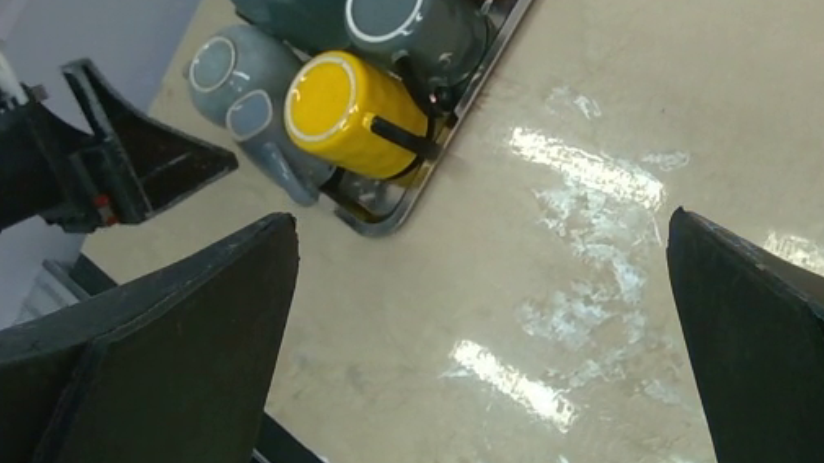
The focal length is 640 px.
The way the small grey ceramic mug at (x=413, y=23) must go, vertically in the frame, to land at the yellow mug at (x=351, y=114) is down.
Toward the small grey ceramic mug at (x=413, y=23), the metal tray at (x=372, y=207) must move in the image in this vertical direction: up.
